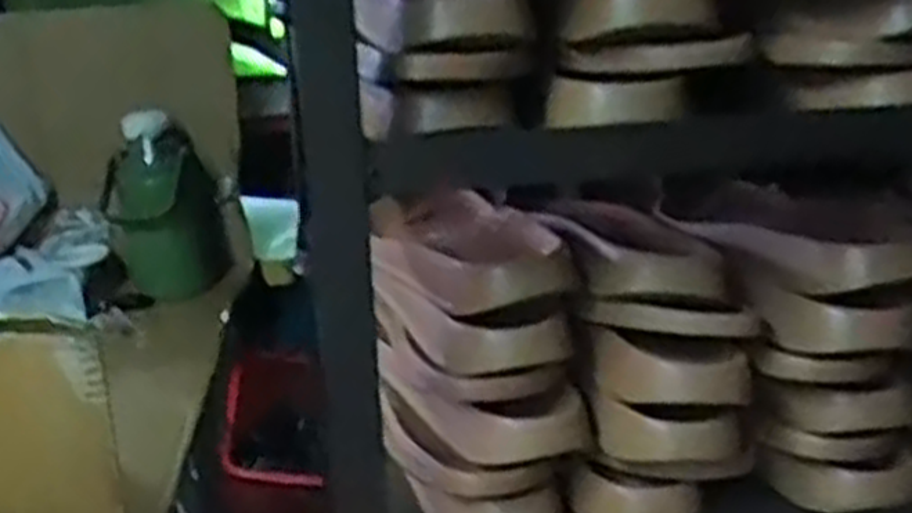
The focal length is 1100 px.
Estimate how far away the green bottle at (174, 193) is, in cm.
129.8
